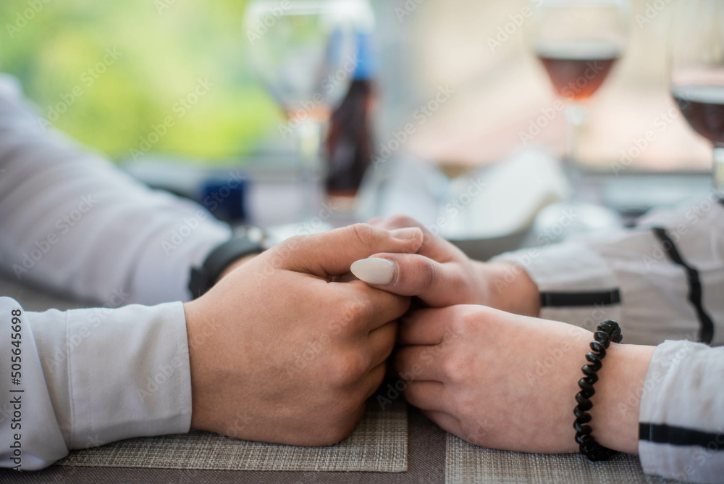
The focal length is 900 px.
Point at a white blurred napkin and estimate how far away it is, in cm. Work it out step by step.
Pixel: (466, 195)
Opposite edges: (360, 199), (567, 190)
Apparent span = √((567 - 360)² + (199 - 190)²) = 207 px
Physical span ≈ 17.1 cm
Distance from the camera = focal length × physical span / apparent span = 900 × 17.1 / 207 = 74.3 cm
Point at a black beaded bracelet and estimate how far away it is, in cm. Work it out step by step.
Pixel: (588, 390)
Opposite edges: (585, 454), (604, 321)
Apparent span = √((604 - 585)² + (454 - 321)²) = 134 px
Physical span ≈ 7.1 cm
Distance from the camera = focal length × physical span / apparent span = 900 × 7.1 / 134 = 47.7 cm
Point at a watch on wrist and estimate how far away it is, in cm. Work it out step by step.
Pixel: (225, 259)
Opposite edges: (189, 288), (261, 229)
Apparent span = √((261 - 189)² + (288 - 229)²) = 93 px
Physical span ≈ 6.4 cm
Distance from the camera = focal length × physical span / apparent span = 900 × 6.4 / 93 = 61.9 cm
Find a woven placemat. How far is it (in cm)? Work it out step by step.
Pixel: (239, 453)
Opposite edges: (59, 462), (407, 442)
Apparent span = √((407 - 59)² + (462 - 442)²) = 349 px
Physical span ≈ 18.6 cm
Distance from the camera = focal length × physical span / apparent span = 900 × 18.6 / 349 = 48.0 cm
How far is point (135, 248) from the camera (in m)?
0.665
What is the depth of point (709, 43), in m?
0.571
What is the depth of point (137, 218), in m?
0.682
